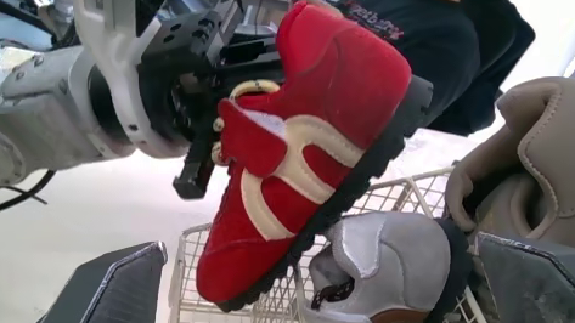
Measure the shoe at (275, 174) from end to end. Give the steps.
Real size: about 13.4 cm
Opposite edges: (197, 280), (378, 38)
Size in pixels = sqrt((378 - 197)^2 + (280 - 38)^2) = 302 px
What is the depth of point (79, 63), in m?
0.234
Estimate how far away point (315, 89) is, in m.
0.186
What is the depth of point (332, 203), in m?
0.202
